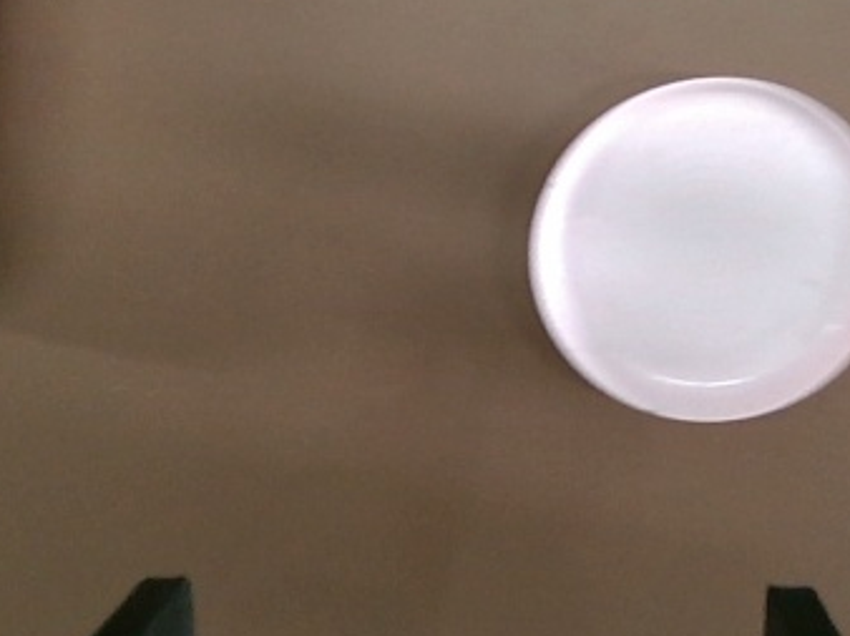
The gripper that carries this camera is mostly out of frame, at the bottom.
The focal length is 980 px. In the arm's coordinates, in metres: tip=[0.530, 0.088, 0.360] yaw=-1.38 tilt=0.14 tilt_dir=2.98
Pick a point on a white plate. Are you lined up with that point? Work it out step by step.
White plate: at (715, 224)
Going straight down, the gripper lands at: (557, 203)
Gap right in the image ≈ 0.084 m
Gap up in the image ≈ -0.014 m
Image right, in the arm's axes = (cos(yaw), sin(yaw)) = (cos(-1.38), sin(-1.38)) = (0.190, -0.982)
Image up, in the arm's axes = (-sin(yaw), cos(yaw)) = (0.982, 0.190)
Move = gap right · image right + gap up · image up = 0.084 · (0.190, -0.982) + (-0.014) · (0.982, 0.190) = (0.002, -0.085) m
Target = tip + move = (0.530, 0.088) + (0.002, -0.085) = (0.532, 0.003) m
Length of the move = √(0.002² + (-0.085)²) = 0.085 m
Lined up (within 0.02 m)? 0.085 ≥ 0.02, so no
